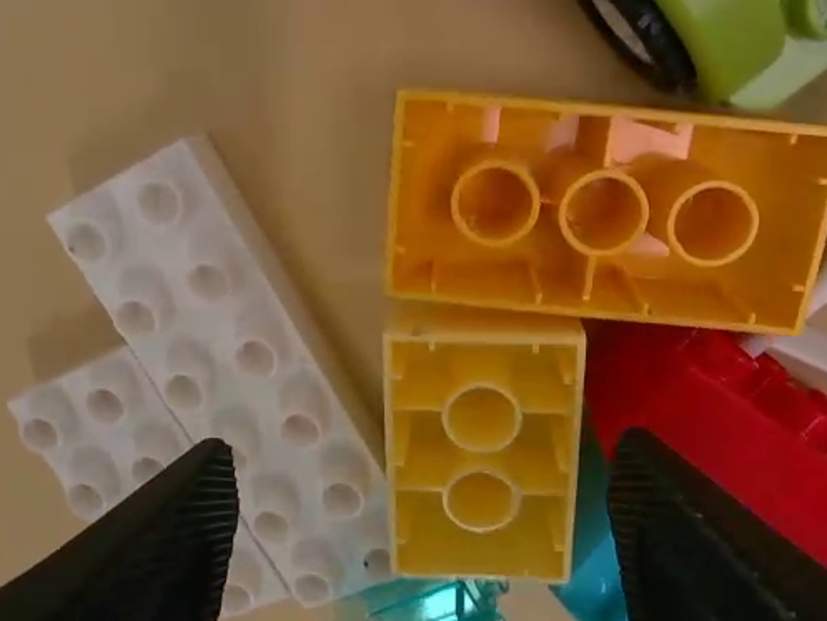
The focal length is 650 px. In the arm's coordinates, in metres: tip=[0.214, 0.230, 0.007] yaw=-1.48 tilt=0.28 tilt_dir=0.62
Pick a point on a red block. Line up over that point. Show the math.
Red block: at (723, 430)
Spot straight below the gripper: (436, 421)
Error right in the image ≈ 0.046 m
Error up in the image ≈ 0.002 m
Image right, in the arm's axes = (cos(yaw), sin(yaw)) = (cos(-1.48), sin(-1.48)) = (0.091, -0.996)
Image up, in the arm's axes = (-sin(yaw), cos(yaw)) = (0.996, 0.091)
Move = error right × image right + error up × image up = 0.046 × (0.091, -0.996) + 0.002 × (0.996, 0.091) = (0.006, -0.046) m
New position = tip + move = (0.214, 0.230) + (0.006, -0.046) = (0.220, 0.184) m
Distance to move = √(0.006² + (-0.046)²) = 0.046 m
Lined up before moving (within 0.02 m)? 0.046 ≥ 0.02, so no
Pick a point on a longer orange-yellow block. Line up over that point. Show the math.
Longer orange-yellow block: at (606, 208)
Spot straight below the gripper: (436, 421)
Error right in the image ≈ 0.026 m
Error up in the image ≈ 0.037 m
Image right, in the arm's axes = (cos(yaw), sin(yaw)) = (cos(-1.48), sin(-1.48)) = (0.091, -0.996)
Image up, in the arm's axes = (-sin(yaw), cos(yaw)) = (0.996, 0.091)
Move = error right × image right + error up × image up = 0.026 × (0.091, -0.996) + 0.037 × (0.996, 0.091) = (0.039, -0.023) m
New position = tip + move = (0.214, 0.230) + (0.039, -0.023) = (0.253, 0.207) m
Distance to move = √(0.039² + (-0.023)²) = 0.045 m
Lined up before moving (within 0.02 m)? 0.045 ≥ 0.02, so no
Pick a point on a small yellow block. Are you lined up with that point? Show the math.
Small yellow block: at (480, 450)
Spot straight below the gripper: (436, 421)
Error right in the image ≈ 0.008 m
Error up in the image ≈ -0.005 m
Image right, in the arm's axes = (cos(yaw), sin(yaw)) = (cos(-1.48), sin(-1.48)) = (0.091, -0.996)
Image up, in the arm's axes = (-sin(yaw), cos(yaw)) = (0.996, 0.091)
Move = error right × image right + error up × image up = 0.008 × (0.091, -0.996) + (-0.005) × (0.996, 0.091) = (-0.004, -0.008) m
New position = tip + move = (0.214, 0.230) + (-0.004, -0.008) = (0.210, 0.222) m
Distance to move = √((-0.004)² + (-0.008)²) = 0.009 m
Lined up (within 0.02 m)? 0.009 < 0.02, so yes
